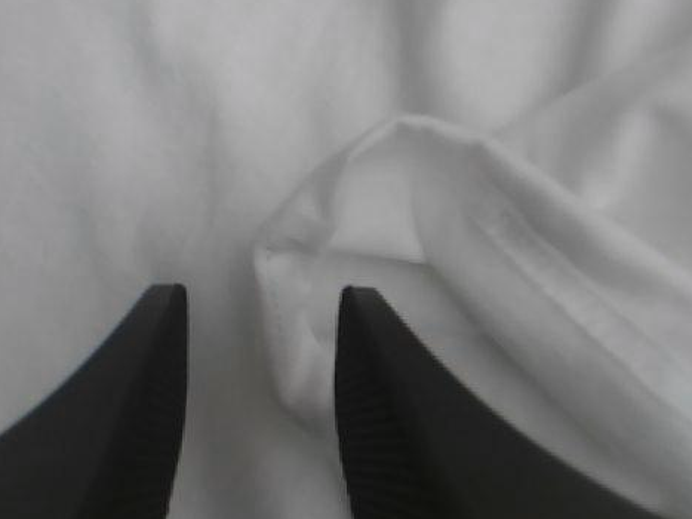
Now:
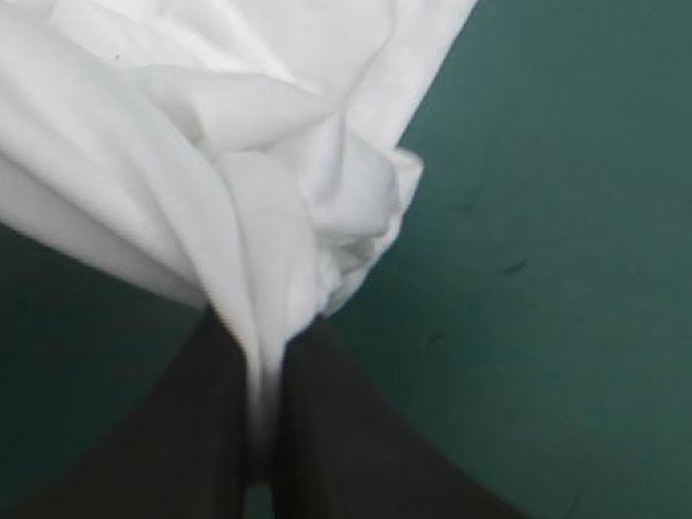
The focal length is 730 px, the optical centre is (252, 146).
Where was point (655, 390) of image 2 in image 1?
out of view
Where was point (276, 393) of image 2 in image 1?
on the gripper
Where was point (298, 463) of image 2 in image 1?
on the gripper
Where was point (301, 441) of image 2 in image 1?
on the gripper
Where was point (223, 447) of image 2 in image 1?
on the gripper
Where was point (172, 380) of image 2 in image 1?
on the gripper
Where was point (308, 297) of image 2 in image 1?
moved
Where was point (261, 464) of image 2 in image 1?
on the gripper
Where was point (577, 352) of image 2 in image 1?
out of view
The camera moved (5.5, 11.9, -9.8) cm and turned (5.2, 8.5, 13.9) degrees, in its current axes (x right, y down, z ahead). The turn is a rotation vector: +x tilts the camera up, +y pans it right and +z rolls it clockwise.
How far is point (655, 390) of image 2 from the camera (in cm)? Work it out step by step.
In image 1: out of view, so can't triangulate
Estimated depth ≈ 21.8 cm
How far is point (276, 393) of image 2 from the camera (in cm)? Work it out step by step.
In image 1: it moves with the camera, so can't triangulate
Estimated depth ≈ 9.6 cm
